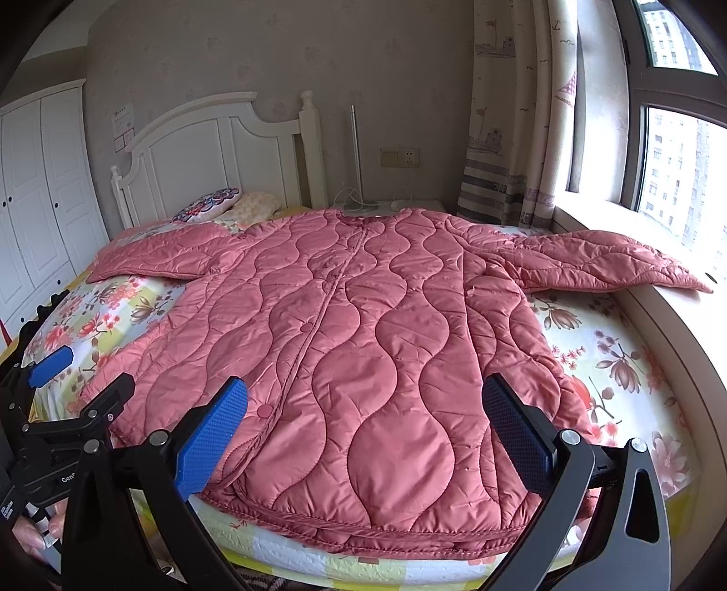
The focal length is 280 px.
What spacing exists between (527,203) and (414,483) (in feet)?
2.192

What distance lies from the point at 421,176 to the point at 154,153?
1599 millimetres

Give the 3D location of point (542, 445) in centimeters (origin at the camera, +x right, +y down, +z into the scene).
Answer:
(5.3, 4.3, 6.2)

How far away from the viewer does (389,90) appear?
3.311 feet

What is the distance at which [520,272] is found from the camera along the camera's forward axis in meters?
0.365

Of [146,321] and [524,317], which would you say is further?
[146,321]

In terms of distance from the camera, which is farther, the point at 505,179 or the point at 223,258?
the point at 505,179

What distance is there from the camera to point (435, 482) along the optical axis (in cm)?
15.8

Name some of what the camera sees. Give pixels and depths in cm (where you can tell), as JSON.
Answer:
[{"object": "pink quilted coat", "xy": [364, 346], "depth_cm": 27.7}, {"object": "windowsill", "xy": [673, 318]}, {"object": "bed", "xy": [614, 364]}]

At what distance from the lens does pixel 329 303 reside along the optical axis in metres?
0.339

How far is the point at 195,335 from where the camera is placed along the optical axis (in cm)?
31.0

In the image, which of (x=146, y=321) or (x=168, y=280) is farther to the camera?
(x=168, y=280)

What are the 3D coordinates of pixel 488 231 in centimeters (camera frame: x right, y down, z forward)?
(23.8, -13.0, 49.1)

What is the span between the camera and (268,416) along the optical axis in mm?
213

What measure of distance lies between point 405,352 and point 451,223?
36.0cm

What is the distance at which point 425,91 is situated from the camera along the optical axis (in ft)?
3.248

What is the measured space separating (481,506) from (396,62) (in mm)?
1443

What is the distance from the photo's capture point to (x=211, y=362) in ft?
0.891
